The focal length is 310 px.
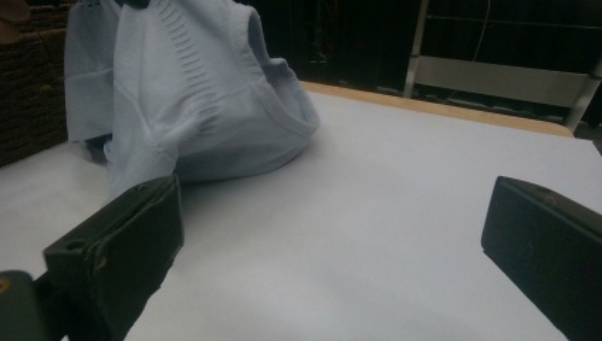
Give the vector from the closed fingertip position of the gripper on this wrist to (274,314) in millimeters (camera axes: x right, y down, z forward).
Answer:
(-25, 82, 76)

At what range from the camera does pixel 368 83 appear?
1.755 metres

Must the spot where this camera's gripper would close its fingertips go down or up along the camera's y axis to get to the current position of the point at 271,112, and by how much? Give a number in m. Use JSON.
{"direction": "up", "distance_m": 0.055}

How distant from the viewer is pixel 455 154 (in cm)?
34.0

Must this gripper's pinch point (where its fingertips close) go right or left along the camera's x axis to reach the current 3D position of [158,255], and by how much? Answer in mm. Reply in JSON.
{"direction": "left", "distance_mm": 44}

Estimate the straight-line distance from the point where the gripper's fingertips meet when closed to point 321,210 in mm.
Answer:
157

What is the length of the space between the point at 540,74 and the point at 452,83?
0.368 m

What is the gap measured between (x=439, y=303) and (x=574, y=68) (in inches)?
72.29

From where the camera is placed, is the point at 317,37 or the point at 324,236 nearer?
the point at 324,236

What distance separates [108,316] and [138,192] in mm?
29

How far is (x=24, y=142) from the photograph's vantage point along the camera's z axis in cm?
33.2

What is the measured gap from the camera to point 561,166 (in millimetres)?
317

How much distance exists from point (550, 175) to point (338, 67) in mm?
1574

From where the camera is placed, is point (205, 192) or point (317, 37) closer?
point (205, 192)

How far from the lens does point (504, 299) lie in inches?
7.65

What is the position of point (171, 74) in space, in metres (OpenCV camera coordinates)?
(-0.098, -0.073, 0.234)

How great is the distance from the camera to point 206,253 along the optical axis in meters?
0.228

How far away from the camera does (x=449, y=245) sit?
232mm

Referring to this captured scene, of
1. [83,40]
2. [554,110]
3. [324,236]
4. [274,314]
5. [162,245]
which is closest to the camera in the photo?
[162,245]

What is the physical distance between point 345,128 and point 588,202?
24.6 cm

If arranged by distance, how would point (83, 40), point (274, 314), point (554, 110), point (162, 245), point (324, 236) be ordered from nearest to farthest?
point (162, 245)
point (274, 314)
point (324, 236)
point (83, 40)
point (554, 110)

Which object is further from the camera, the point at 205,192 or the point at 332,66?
the point at 332,66

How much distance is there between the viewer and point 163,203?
7.9 cm

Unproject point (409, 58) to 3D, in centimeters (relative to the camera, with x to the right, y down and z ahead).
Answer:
(56.9, -58.0, 160.5)

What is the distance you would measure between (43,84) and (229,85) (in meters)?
0.244

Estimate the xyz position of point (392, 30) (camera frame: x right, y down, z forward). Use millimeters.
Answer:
(471, -714, 1573)

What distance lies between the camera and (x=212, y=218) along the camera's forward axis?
0.260m
